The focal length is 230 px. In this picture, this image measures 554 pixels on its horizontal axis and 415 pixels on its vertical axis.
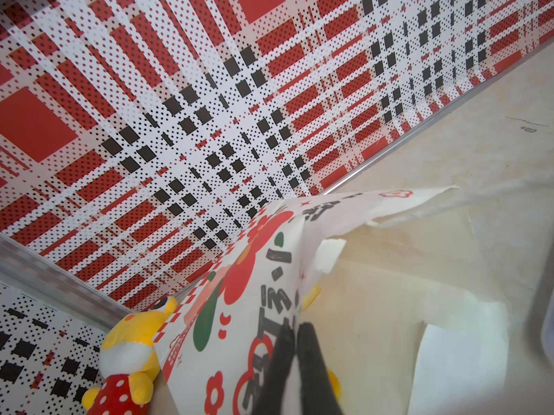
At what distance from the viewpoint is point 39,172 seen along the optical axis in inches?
14.60

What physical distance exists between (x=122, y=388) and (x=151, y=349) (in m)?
0.05

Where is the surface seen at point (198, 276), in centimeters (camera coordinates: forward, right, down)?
(53.9, -17.2, 14.5)

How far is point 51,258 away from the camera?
0.43 meters

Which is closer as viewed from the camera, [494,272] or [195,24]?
[494,272]

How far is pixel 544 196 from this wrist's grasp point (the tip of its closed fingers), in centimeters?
36.3

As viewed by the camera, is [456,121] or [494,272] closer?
[494,272]

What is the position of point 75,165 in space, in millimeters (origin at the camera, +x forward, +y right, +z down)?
(380, -302, -60)

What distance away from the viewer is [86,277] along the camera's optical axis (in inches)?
18.14

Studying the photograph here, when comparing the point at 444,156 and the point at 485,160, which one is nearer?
the point at 485,160

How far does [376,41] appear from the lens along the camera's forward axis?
424mm

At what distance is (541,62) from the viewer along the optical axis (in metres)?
0.42

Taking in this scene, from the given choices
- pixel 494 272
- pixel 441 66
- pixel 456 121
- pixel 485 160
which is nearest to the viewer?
pixel 494 272

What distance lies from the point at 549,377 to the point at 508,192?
0.674ft

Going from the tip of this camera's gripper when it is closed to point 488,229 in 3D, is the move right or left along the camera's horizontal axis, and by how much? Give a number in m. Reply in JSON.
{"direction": "right", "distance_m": 0.254}

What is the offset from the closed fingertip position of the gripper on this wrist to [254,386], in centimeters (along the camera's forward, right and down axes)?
(1.0, -1.7, 2.3)

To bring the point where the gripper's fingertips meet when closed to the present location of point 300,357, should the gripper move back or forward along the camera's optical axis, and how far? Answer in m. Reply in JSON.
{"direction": "back", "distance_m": 0.022}

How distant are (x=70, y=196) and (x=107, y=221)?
0.06 metres

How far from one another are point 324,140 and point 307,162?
5.7 cm

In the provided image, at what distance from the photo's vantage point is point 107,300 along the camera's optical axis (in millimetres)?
485

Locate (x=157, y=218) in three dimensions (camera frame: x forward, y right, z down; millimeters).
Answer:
(456, -220, 18)

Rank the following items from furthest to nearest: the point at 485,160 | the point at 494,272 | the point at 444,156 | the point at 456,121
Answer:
the point at 456,121 > the point at 444,156 > the point at 485,160 > the point at 494,272

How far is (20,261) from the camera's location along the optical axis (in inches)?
15.47

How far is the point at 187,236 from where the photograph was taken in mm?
491

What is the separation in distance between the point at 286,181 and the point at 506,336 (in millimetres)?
398

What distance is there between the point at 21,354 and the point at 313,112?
1.881 ft

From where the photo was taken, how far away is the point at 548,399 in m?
0.16
